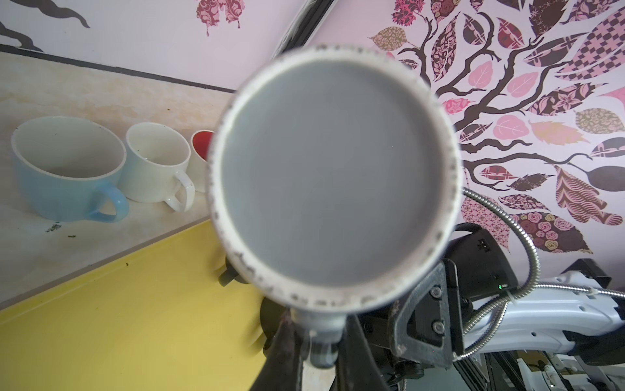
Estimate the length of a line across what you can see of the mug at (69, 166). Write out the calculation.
Actual size ≈ 11.6 cm
Edges: (69, 117), (69, 221)
Apparent size = 221 − 117 = 104 px
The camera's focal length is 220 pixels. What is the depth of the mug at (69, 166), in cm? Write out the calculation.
Depth = focal length × actual size / apparent size = 220 × 11.6 / 104 = 24.5 cm
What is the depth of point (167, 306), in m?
0.294
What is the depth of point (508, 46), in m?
0.508
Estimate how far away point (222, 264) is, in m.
0.376
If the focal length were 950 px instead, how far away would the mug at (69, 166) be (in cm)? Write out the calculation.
Depth = focal length × actual size / apparent size = 950 × 11.6 / 104 = 106.0 cm
